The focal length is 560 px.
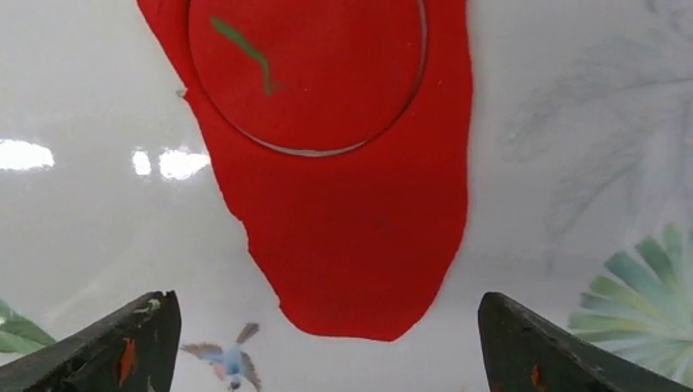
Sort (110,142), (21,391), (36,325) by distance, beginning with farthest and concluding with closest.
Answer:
1. (36,325)
2. (110,142)
3. (21,391)

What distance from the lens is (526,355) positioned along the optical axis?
113 millimetres

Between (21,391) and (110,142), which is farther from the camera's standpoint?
(110,142)

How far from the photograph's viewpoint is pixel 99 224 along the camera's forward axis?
18.2cm

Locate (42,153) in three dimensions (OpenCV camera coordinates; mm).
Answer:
(-96, -13, 176)

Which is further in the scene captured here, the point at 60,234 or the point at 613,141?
the point at 60,234

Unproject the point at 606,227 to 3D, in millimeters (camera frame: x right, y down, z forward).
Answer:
(78, 9, 167)

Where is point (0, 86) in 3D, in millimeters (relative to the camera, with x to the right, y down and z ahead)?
(-105, -33, 170)

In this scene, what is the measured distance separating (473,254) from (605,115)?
0.05 meters

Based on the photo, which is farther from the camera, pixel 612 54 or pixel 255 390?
pixel 255 390

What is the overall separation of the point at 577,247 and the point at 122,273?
14.8 cm

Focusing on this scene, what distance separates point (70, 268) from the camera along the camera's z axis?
18.9 centimetres

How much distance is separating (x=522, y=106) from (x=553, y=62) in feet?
0.04

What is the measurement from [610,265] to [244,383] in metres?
0.13

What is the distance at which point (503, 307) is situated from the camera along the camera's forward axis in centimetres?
13.1

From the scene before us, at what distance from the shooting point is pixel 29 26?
163mm

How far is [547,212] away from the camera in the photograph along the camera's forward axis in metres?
0.17

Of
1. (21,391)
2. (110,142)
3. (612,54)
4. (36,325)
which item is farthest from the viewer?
(36,325)

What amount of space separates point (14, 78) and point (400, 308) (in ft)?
0.46

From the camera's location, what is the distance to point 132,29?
0.525 feet

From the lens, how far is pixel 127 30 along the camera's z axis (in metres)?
0.16

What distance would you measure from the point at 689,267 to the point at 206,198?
15.0 centimetres

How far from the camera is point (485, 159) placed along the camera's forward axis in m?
0.16
